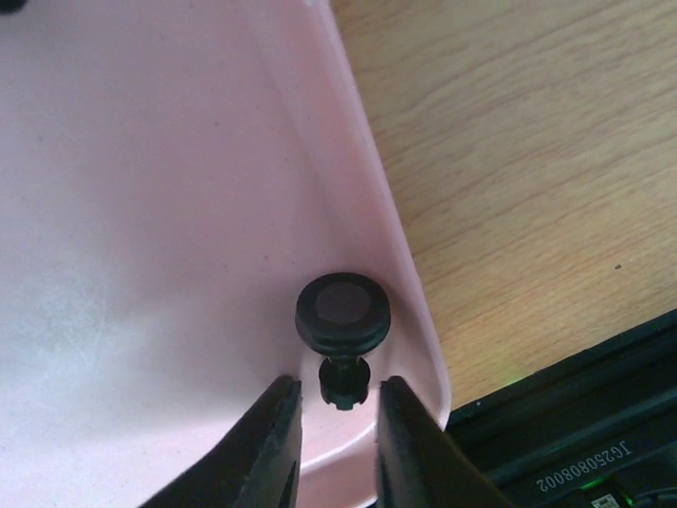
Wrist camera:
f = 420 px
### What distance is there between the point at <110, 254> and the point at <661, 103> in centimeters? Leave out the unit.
11.1

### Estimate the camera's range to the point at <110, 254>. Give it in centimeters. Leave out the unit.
7.1

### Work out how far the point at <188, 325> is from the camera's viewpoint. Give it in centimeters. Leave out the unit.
8.1

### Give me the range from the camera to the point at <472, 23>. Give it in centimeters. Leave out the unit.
6.8

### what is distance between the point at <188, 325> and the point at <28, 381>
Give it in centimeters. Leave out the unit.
3.2

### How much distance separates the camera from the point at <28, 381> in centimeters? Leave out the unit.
7.9

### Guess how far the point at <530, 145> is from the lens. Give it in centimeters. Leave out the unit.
8.2

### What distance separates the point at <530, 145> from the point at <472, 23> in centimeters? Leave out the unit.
2.7

